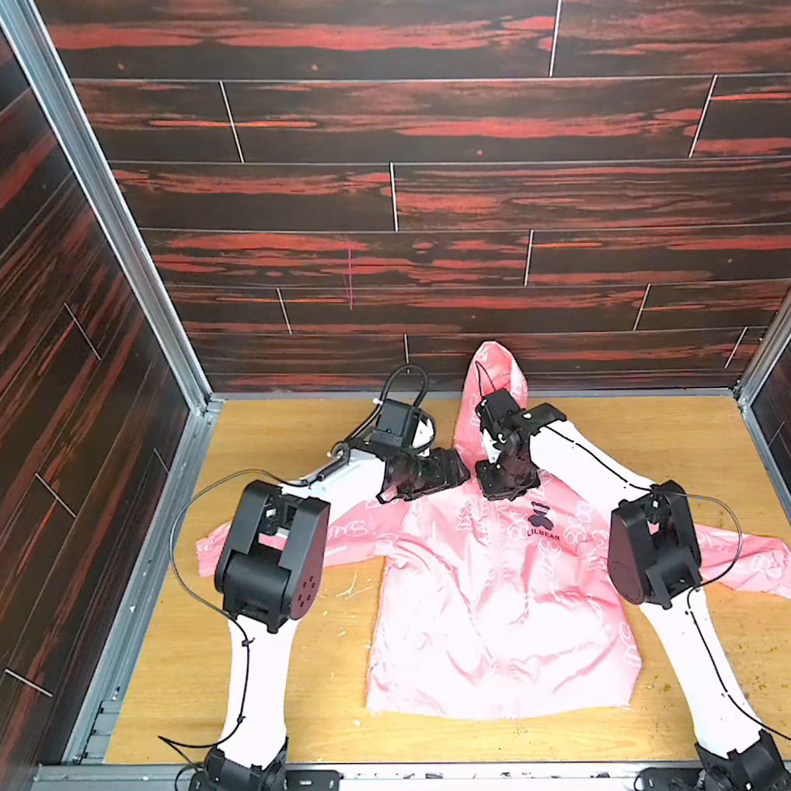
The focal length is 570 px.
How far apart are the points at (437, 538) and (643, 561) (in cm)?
42.5
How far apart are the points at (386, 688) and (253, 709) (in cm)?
25.6
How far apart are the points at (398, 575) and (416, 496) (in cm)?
13.4
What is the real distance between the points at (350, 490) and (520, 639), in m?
0.38
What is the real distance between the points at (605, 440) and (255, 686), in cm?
80.2
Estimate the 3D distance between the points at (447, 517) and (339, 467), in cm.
37.2
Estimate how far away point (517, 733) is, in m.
0.81
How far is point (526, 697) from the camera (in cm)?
83.7
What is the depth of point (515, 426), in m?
0.79
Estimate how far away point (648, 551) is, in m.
0.64
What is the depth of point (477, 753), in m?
0.80
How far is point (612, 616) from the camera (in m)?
0.88
